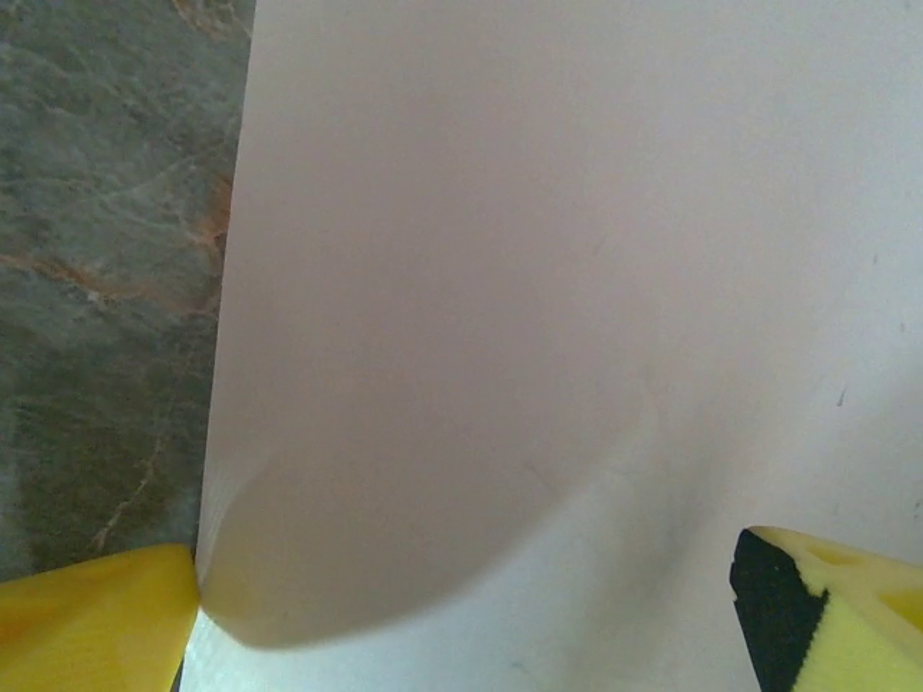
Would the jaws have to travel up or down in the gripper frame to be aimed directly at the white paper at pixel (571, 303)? up
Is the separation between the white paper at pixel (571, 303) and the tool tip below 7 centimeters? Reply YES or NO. YES
